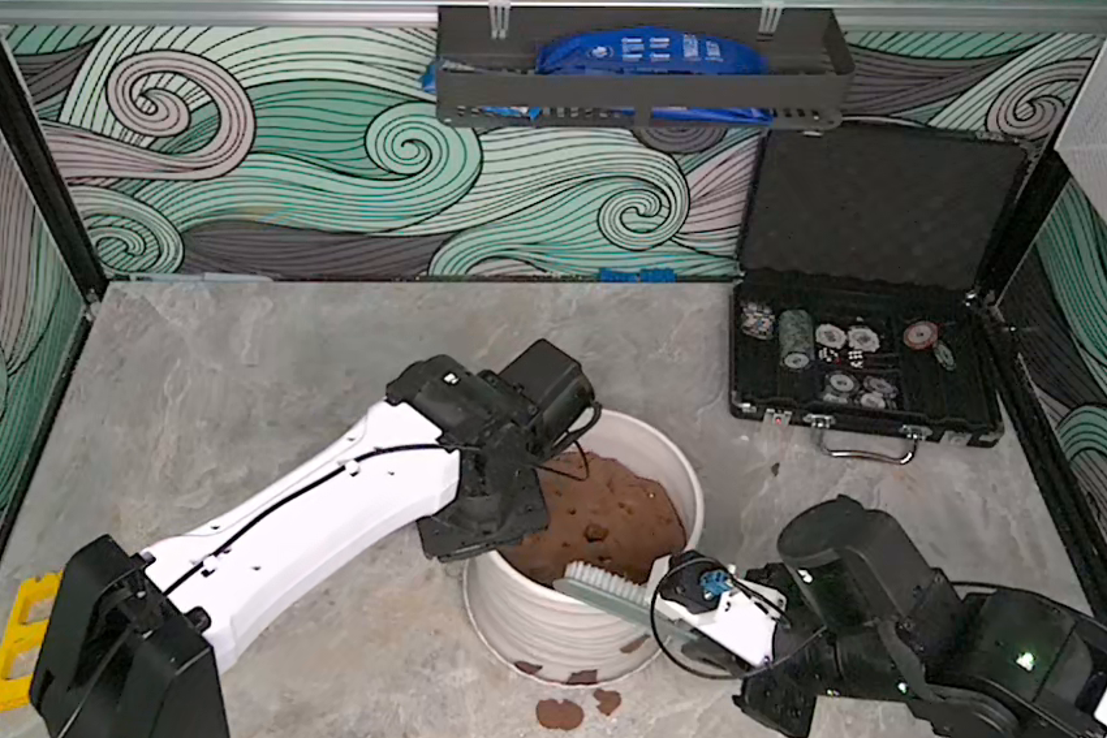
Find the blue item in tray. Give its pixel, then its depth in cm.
(606, 51), 94.6 cm
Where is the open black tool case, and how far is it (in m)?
(858, 319), 1.191 m
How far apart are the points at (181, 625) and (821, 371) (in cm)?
86.1
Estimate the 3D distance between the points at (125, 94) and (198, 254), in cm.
23.8
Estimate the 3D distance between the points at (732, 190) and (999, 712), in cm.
79.8
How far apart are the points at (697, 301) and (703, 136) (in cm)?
21.2
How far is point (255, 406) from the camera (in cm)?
111.0
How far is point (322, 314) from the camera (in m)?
1.209
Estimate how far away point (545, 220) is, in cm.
121.0
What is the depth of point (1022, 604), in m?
0.513
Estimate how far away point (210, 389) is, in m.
1.123
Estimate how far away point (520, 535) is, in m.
0.732
